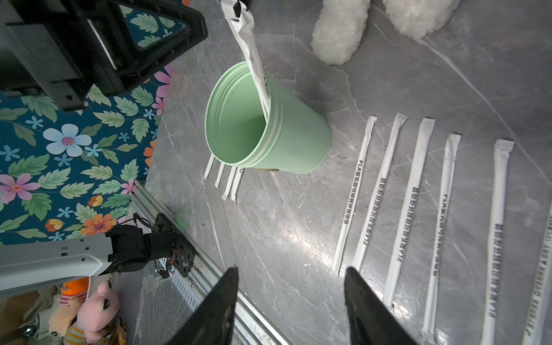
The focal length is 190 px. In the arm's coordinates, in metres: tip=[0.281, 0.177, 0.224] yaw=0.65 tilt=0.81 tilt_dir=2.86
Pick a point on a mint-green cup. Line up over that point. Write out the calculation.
Mint-green cup: at (286, 144)
Where the gripper would land: (366, 228)
Gap right in the image ≈ -0.059 m
Gap up in the image ≈ 0.095 m
Image right, in the arm's axes = (cos(yaw), sin(yaw)) = (cos(0.65), sin(0.65)) = (0.796, 0.605)
Image up, in the arm's axes = (-sin(yaw), cos(yaw)) = (-0.605, 0.796)
Move = gap right · image right + gap up · image up = -0.059 · (0.796, 0.605) + 0.095 · (-0.605, 0.796) = (-0.104, 0.040) m
Goal = tip + move = (0.281, 0.177) + (-0.104, 0.040) = (0.177, 0.217) m
Length of the move = √((-0.104)² + 0.040²) = 0.111 m
Already lined up (within 0.02 m)? 0.111 ≥ 0.02, so no
